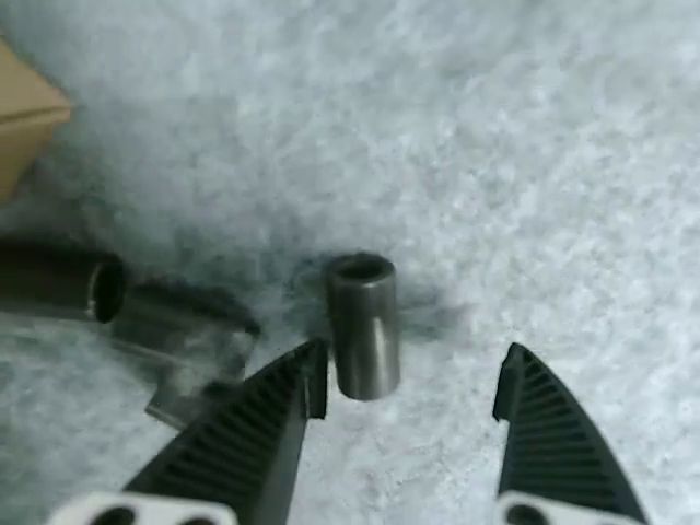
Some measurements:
> Is the cardboard box at (27, 121) less than 0.24 meters from the camera?
yep
> Distance from camera: which is greater, the point at (568, 248) or the point at (652, 21)? Reply in plain English.
I'd go with the point at (568, 248).
> Camera distance of the point at (328, 67)? A rough figure will do. Reply in plain English.
About 0.11 meters.
> What is the distance between the point at (593, 109) and the cardboard box at (27, 121), measured point to point? A rough figure will do. Reply in plain English.
Somewhere around 0.12 meters.
> From where this photo was taken, how far away is the point at (673, 26)? A rough figure will do. Reply in plain English.
0.10 meters, roughly.
> Checking: how far is the point at (237, 249) from my camera right now? A rough figure will do. Reply in plain English.
Depth: 0.13 meters.
> Range to the point at (593, 109)? A rough figure will do. Reply in plain English.
Looks like 0.11 meters.
